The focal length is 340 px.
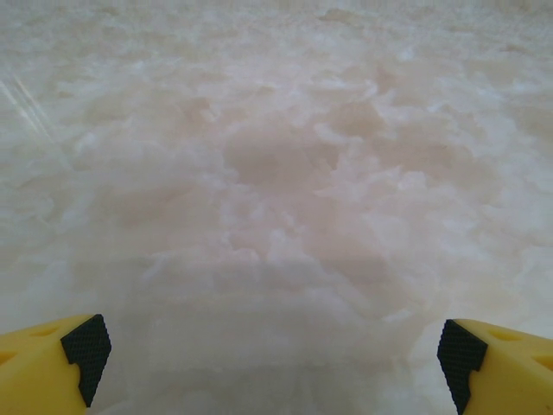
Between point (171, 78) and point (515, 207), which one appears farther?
point (171, 78)

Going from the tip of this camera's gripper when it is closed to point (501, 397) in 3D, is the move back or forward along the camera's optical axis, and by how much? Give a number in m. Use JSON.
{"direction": "back", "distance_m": 0.023}

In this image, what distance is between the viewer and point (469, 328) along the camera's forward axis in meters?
0.083

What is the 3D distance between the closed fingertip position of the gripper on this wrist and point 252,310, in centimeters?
6.7

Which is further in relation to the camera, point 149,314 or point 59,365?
point 149,314

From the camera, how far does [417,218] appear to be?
0.190m

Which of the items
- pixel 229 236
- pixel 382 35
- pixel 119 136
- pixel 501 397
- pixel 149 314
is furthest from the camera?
pixel 382 35

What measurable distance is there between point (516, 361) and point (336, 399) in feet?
0.289

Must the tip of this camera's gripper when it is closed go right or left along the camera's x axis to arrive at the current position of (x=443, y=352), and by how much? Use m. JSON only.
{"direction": "right", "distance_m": 0.047}

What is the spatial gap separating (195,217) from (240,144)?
6.1 cm

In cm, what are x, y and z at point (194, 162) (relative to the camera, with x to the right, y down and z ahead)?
(-4.7, -2.9, 21.1)

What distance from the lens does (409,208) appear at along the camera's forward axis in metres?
0.194

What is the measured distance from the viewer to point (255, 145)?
220 millimetres

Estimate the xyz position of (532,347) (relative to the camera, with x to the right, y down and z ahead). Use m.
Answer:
(0.057, 0.030, 0.073)

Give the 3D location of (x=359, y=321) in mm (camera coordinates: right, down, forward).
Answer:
(41, 51, 157)

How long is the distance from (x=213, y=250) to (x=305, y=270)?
4.8cm

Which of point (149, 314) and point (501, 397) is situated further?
point (149, 314)

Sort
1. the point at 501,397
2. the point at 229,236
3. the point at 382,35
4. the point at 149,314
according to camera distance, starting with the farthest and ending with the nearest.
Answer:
the point at 382,35 → the point at 229,236 → the point at 149,314 → the point at 501,397

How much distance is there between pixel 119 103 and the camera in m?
0.242

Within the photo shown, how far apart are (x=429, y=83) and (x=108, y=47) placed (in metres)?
0.264

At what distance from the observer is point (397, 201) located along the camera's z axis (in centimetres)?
19.7

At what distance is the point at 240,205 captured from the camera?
19.3cm

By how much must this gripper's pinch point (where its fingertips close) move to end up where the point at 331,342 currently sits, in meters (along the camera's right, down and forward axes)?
(0.026, 0.025, 0.057)

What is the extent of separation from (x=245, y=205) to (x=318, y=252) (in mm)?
49

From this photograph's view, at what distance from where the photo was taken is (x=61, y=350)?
7.6cm

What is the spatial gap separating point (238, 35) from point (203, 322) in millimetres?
251

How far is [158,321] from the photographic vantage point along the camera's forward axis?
155 millimetres
